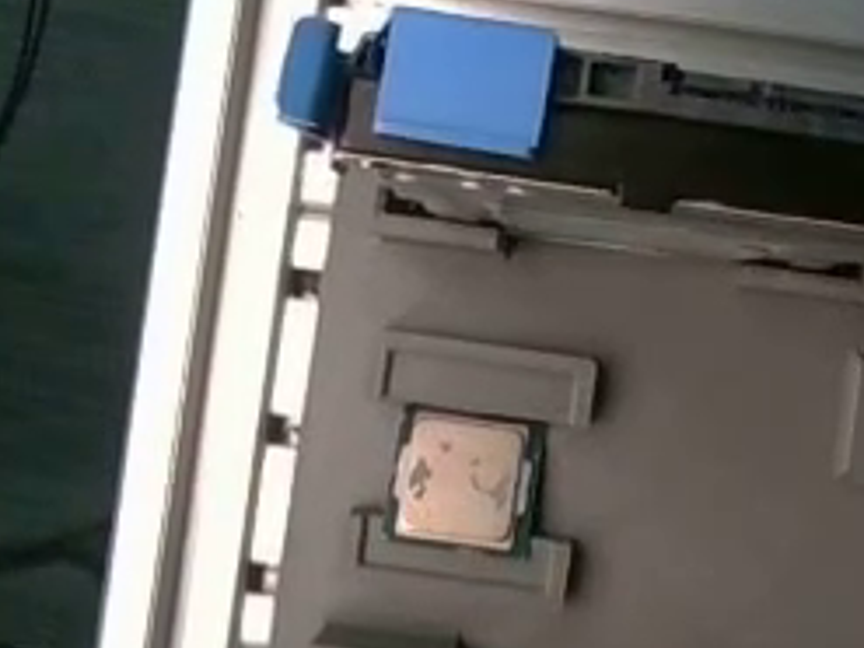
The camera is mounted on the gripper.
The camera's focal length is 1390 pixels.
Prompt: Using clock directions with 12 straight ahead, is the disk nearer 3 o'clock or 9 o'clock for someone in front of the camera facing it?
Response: 9 o'clock

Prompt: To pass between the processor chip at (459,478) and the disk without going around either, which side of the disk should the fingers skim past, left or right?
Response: left

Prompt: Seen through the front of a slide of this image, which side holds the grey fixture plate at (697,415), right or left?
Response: right

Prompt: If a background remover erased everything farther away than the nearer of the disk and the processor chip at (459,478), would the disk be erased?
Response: no

